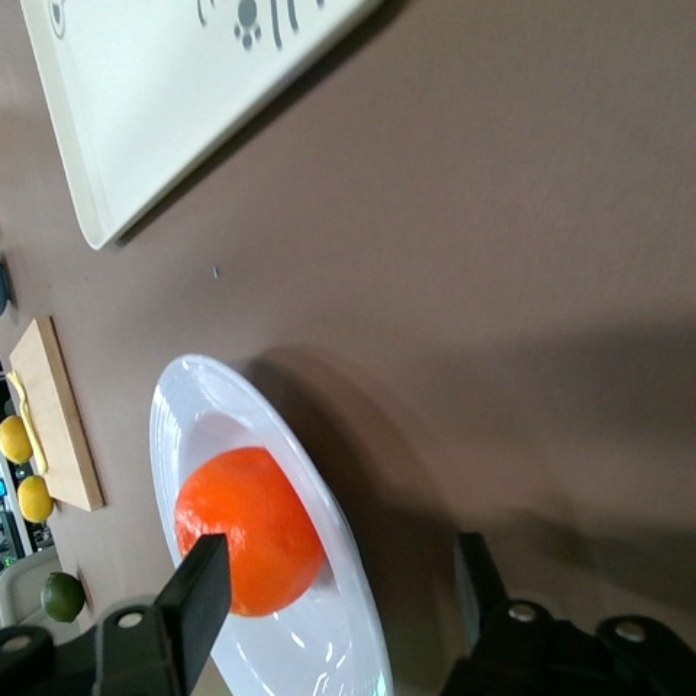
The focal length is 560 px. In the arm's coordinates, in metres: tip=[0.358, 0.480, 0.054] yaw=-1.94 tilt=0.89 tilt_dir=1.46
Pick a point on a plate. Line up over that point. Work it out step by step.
Plate: at (319, 645)
Going straight down, the gripper lands at: (466, 487)
Offset right in the picture ~ -0.073 m
Offset up in the picture ~ -0.118 m
Picture right, in the arm's axes = (cos(yaw), sin(yaw)) = (cos(-1.94), sin(-1.94)) = (-0.361, -0.933)
Picture up, in the arm's axes = (-sin(yaw), cos(yaw)) = (0.933, -0.361)
Move = offset right * picture right + offset up * picture up = -0.073 * (-0.361, -0.933) + (-0.118) * (0.933, -0.361) = (-0.084, 0.111) m
New position = tip + move = (0.358, 0.480) + (-0.084, 0.111) = (0.274, 0.591) m
Length of the move = sqrt((-0.084)**2 + 0.111**2) = 0.139 m
Already lined up (within 0.02 m)? 0.139 >= 0.02, so no
